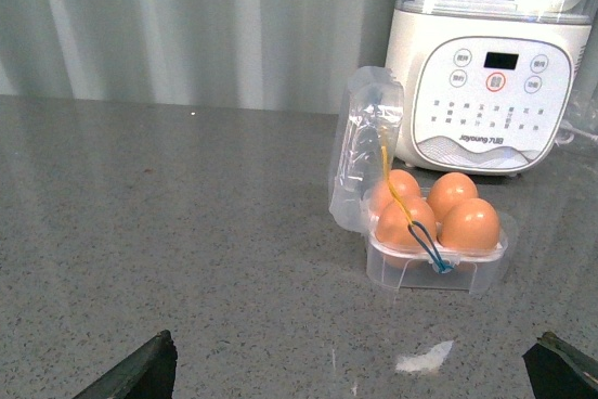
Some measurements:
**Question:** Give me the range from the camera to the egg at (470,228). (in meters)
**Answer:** 0.300 m

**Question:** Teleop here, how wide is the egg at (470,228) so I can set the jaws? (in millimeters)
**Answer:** 39 mm

